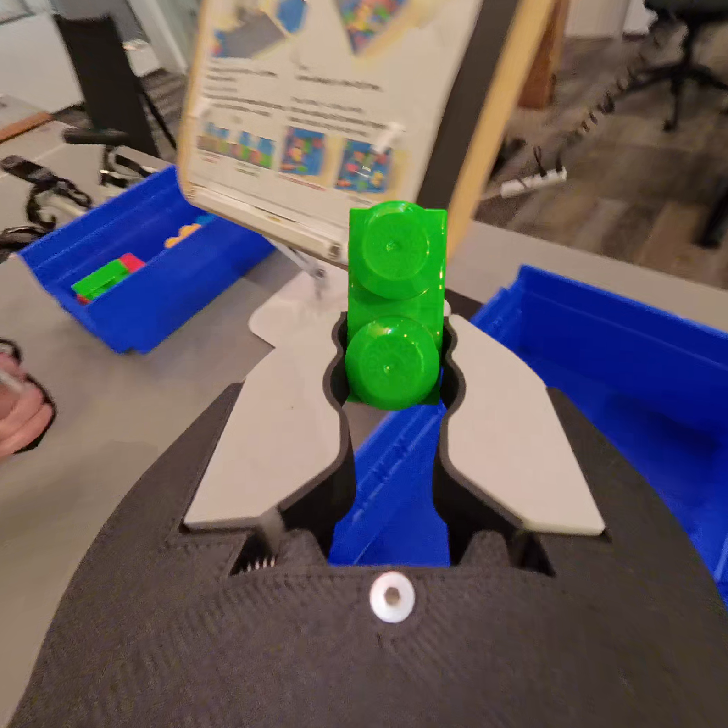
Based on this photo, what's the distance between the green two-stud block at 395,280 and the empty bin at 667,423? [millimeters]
339
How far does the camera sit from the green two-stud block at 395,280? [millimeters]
98
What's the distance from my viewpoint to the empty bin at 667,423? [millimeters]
306
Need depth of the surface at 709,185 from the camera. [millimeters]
1492
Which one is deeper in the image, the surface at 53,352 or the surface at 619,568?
surface at 53,352
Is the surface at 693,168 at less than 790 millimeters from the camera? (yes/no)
no
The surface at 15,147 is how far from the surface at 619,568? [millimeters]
2113
